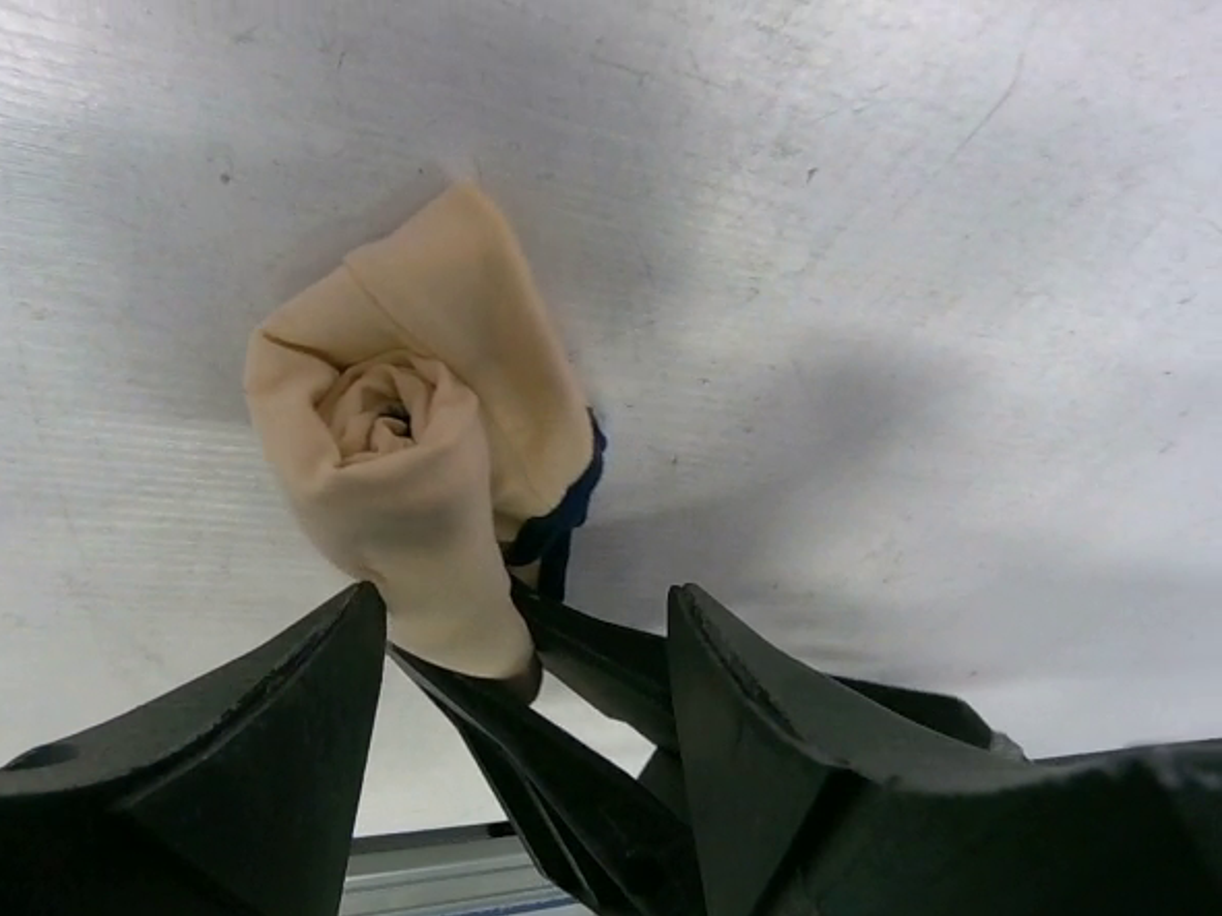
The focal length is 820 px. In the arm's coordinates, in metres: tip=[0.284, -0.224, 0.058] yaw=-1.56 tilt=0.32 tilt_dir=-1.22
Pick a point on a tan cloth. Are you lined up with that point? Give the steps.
Tan cloth: pixel (420, 410)
Going straight down, the gripper lands at: (488, 479)
Offset right in the image: about -0.013 m
Offset up in the image: about 0.026 m
Image right, in the arm's axes = (cos(yaw), sin(yaw)) = (cos(-1.56), sin(-1.56)) = (0.011, -1.000)
Image up, in the arm's axes = (-sin(yaw), cos(yaw)) = (1.000, 0.011)
Move = offset right * image right + offset up * image up = -0.013 * (0.011, -1.000) + 0.026 * (1.000, 0.011) = (0.026, 0.013) m
New position = tip + move = (0.284, -0.224) + (0.026, 0.013) = (0.310, -0.211) m
Length of the move = sqrt(0.026^2 + 0.013^2) = 0.029 m
Lined up (within 0.02 m)? 0.029 >= 0.02, so no
